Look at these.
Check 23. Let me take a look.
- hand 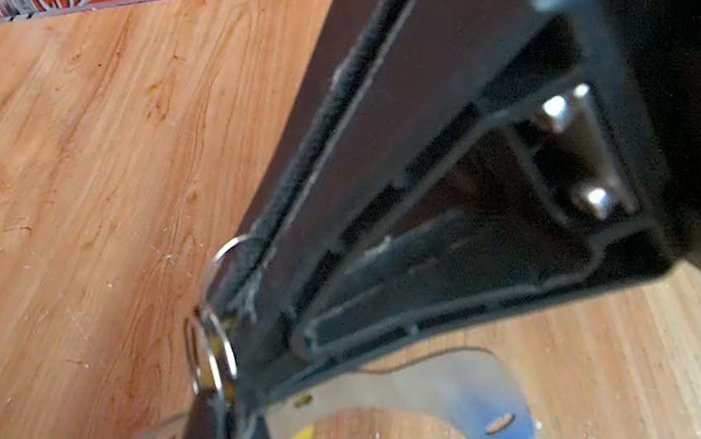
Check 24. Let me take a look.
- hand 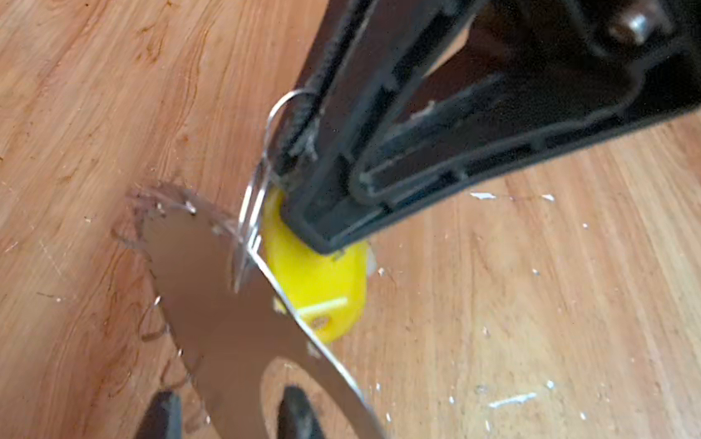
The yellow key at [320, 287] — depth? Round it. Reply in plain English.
The estimated depth of the yellow key at [320, 287] from the camera is 5 in.
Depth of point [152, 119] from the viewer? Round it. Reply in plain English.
Point [152, 119] is at a depth of 15 in.
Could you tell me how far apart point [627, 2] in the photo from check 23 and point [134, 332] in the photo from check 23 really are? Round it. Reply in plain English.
Measured in 3D, the distance from point [627, 2] in the photo from check 23 to point [134, 332] in the photo from check 23 is 13 in.
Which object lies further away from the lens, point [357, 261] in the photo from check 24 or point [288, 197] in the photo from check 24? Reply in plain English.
As for point [357, 261] in the photo from check 24 and point [288, 197] in the photo from check 24, the farther away is point [357, 261] in the photo from check 24.
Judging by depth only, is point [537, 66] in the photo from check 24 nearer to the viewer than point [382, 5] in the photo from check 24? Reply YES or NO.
NO.
